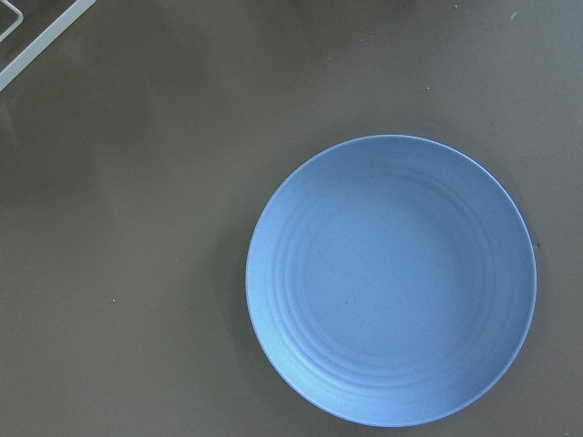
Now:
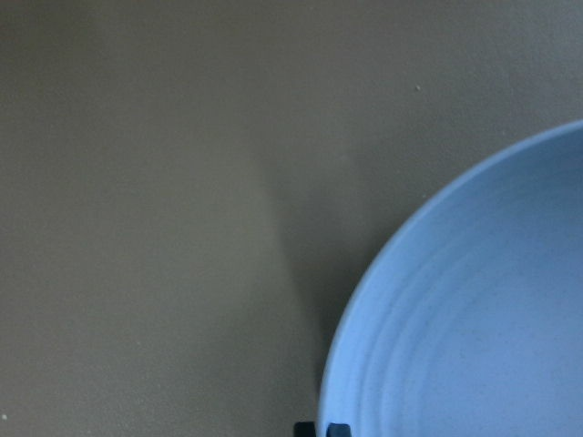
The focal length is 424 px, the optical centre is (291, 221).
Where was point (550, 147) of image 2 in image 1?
[338, 156]
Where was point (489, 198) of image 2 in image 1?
[319, 180]
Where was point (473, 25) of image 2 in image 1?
[309, 111]
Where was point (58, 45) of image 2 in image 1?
[135, 132]
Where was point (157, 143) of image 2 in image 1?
[178, 170]
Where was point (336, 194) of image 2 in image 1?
[257, 186]
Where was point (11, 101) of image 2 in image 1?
[115, 157]
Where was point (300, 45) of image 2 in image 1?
[236, 124]
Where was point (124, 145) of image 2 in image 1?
[163, 171]
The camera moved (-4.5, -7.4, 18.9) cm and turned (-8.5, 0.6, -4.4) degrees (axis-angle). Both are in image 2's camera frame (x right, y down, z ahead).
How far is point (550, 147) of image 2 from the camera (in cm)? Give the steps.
In image 1: (338, 156)
Lens distortion: small
Without the rotation = (338, 156) rotated by (8.5, -0.6, 4.4) degrees = (343, 94)
Disparity in x = 343 − 550 = -207 px
Pixels from centre = 343 − 291 = 52 px
Depth = (focal length × move right − pixels from centre × move ahead) ÷ disparity = (424 × (-4.5) − 52 × 18.9) ÷ (-207) = (-1908 − 982.8) ÷ (-207) = -2890.8 ÷ (-207) = 14.0 cm
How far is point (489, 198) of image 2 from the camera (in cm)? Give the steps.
In image 1: (319, 180)
Lens distortion: small
Without the rotation = (319, 180) rotated by (8.5, -0.6, 4.4) degrees = (321, 117)
Disparity in x = 321 − 489 = -168 px
Pixels from centre = 321 − 291 = 30 px
Depth = (focal length × move right − pixels from centre × move ahead) ÷ disparity = (424 × (-4.5) − 30 × 18.9) ÷ (-168) = (-1908 − 567) ÷ (-168) = -2475 ÷ (-168) = 14.7 cm
